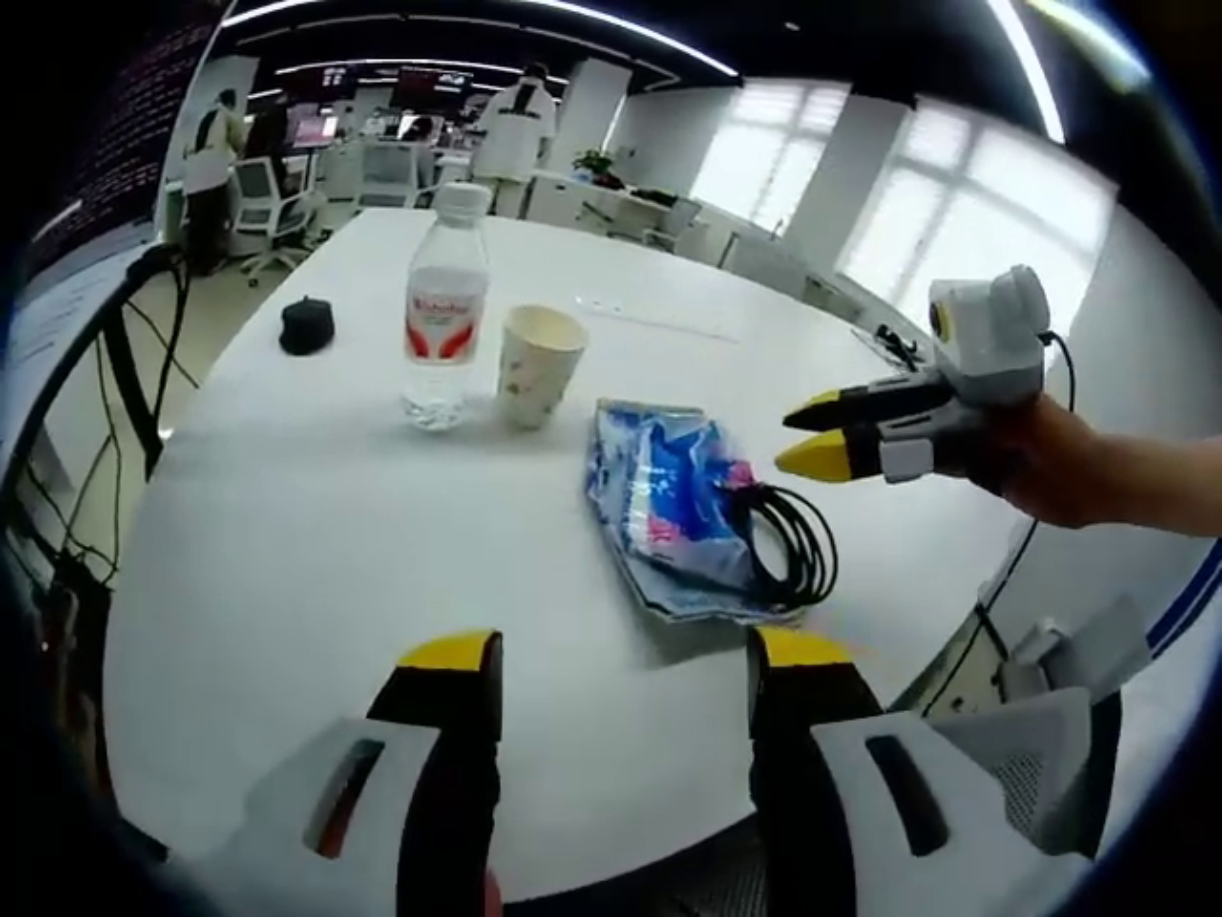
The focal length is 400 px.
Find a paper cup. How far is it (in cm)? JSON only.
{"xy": [537, 363], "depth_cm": 27.6}
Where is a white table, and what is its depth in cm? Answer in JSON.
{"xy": [306, 554], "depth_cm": 17.6}
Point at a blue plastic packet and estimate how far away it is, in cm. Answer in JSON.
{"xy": [669, 512], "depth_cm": 27.4}
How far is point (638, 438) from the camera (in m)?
0.32
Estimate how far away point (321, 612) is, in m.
0.16
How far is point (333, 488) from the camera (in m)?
0.21
